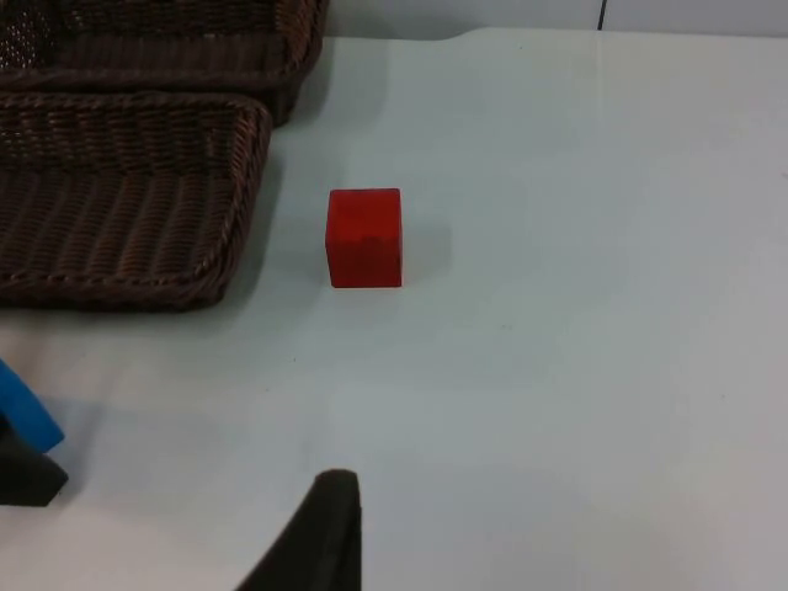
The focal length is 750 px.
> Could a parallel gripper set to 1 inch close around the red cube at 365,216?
no
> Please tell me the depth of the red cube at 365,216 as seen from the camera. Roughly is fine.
19 inches
